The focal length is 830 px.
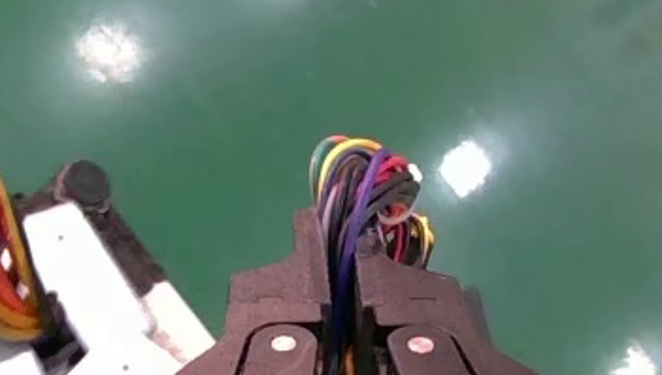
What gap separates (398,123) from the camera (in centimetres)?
213.3

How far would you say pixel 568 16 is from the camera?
295.6cm

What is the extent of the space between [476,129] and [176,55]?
906 millimetres

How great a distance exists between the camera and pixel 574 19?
297.0cm

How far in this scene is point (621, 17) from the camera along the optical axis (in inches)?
126.00

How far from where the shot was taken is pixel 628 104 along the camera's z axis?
290.2 centimetres

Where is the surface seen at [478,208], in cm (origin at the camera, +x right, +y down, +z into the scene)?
(37.4, 5.6, 214.3)

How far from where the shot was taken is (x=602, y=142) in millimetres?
2677

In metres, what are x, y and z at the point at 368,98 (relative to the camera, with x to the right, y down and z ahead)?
(0.092, -0.222, 2.115)

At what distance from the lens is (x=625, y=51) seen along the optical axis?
121.64 inches

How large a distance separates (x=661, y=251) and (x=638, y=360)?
0.47m

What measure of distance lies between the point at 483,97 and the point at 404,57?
0.925ft

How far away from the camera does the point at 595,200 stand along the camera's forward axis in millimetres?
2484

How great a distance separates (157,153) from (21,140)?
0.27 metres

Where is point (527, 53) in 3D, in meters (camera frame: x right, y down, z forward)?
(0.616, -0.421, 2.673)

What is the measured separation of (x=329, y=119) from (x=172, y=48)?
41.6cm

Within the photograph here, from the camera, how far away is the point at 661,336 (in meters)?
2.34

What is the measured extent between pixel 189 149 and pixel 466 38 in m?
1.13

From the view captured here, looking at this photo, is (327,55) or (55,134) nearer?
(55,134)
